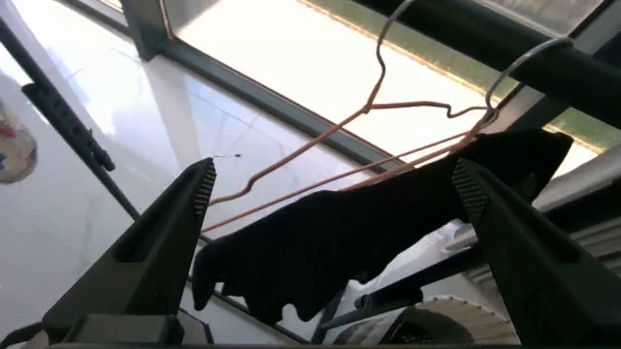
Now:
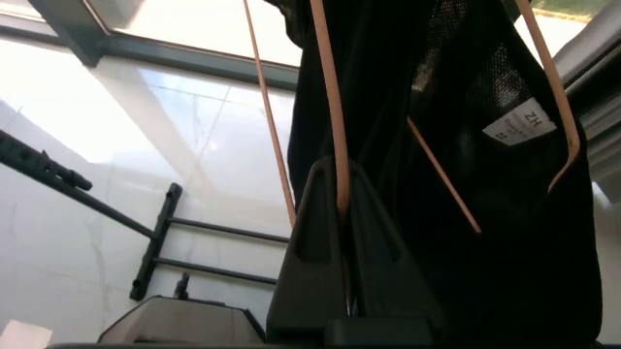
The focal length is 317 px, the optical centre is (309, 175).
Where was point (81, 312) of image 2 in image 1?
[52, 277]
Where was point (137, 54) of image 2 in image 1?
[188, 62]
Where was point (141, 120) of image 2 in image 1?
[171, 120]
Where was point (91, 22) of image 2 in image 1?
[160, 25]
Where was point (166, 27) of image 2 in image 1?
[222, 48]
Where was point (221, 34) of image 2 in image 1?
[267, 70]
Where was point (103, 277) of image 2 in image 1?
[85, 250]
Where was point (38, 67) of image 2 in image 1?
[99, 46]
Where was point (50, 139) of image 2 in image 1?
[86, 110]
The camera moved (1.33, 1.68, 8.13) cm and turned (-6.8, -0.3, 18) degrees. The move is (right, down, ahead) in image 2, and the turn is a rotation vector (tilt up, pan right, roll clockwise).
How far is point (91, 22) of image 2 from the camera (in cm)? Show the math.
Match in image 1: (160, 25)
Lens distortion: small
Corrected for the turn = (160, 25) rotated by (6.8, 0.3, -18) degrees = (107, 35)
Parallax in x = 107 - 91 = 16 px
Pixels from centre = 107 - 309 = -202 px
Depth = (focal length × move right - pixels from centre × move ahead) / parallax = (317 × 1.33 - (-202) × 8.13) / 16 = (421.61 - (-1642.26)) / 16 = 2063.87 / 16 = 129.0 cm
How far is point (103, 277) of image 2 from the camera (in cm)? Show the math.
Match in image 1: (85, 250)
Lens distortion: small
Corrected for the turn = (85, 250) rotated by (6.8, 0.3, -18) degrees = (122, 274)
Parallax in x = 122 - 103 = 19 px
Pixels from centre = 122 - 309 = -187 px
Depth = (focal length × move right - pixels from centre × move ahead) / parallax = (317 × 1.33 - (-187) × 8.13) / 19 = (421.61 - (-1520.31)) / 19 = 1941.92 / 19 = 102.2 cm
